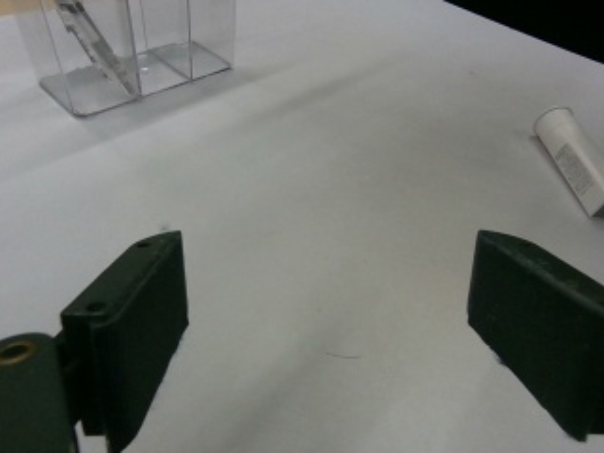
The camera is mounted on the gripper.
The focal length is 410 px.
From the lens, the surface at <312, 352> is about 16.7 centimeters away.
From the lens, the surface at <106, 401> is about 6.4 centimeters away.
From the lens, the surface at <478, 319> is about 9.7 centimeters away.
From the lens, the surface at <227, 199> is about 22.1 centimeters away.
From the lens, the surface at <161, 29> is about 25.1 centimeters away.
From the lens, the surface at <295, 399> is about 15.3 centimeters away.
